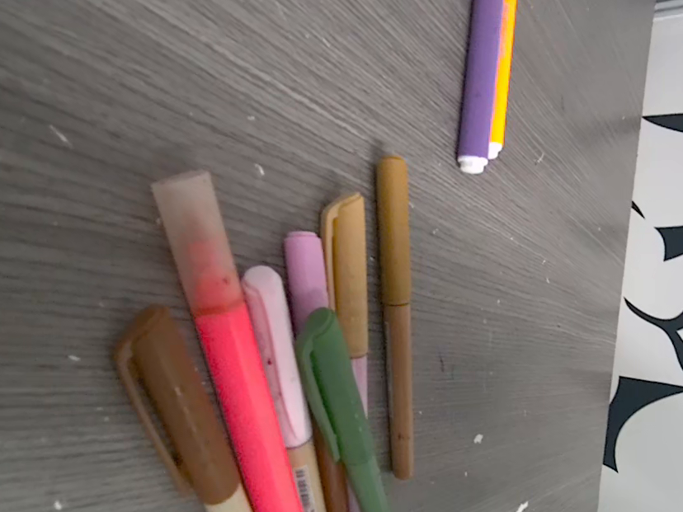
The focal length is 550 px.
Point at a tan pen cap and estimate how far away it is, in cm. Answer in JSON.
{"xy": [157, 368], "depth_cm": 14.4}
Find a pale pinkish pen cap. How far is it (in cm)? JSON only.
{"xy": [261, 281], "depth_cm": 17.3}
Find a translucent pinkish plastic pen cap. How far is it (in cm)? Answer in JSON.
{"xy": [185, 195], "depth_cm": 14.5}
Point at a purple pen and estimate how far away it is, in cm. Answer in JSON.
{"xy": [476, 124], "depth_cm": 28.3}
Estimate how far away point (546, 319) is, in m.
0.442
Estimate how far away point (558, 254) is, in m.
0.454
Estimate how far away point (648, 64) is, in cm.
75.4
